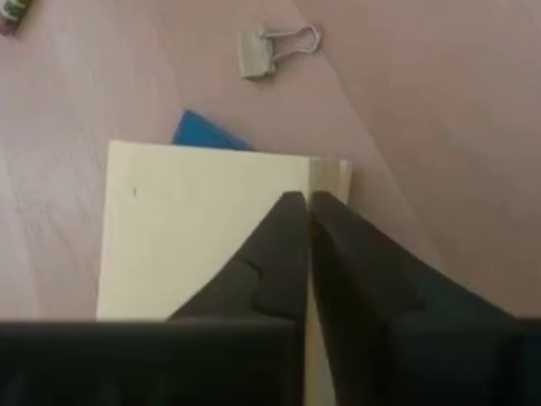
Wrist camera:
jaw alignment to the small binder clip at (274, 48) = left by 0.3 inches, up by 1.1 inches
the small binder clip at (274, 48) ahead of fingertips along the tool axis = 2.1 inches
